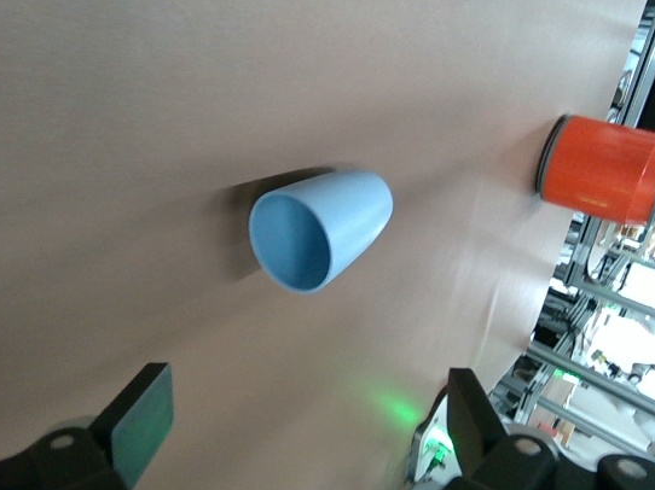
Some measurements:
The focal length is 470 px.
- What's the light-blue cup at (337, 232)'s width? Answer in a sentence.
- To fit around the light-blue cup at (337, 232), the fingers should spread 7.0 cm.
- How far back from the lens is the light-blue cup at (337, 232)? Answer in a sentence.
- The distance between the lens and the light-blue cup at (337, 232) is 31.5 cm.
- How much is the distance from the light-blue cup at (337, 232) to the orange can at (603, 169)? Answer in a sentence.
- The straight-line distance between the light-blue cup at (337, 232) and the orange can at (603, 169) is 68.8 cm.
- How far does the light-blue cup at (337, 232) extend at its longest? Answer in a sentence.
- Judging from the image, the light-blue cup at (337, 232) is about 11.7 cm long.
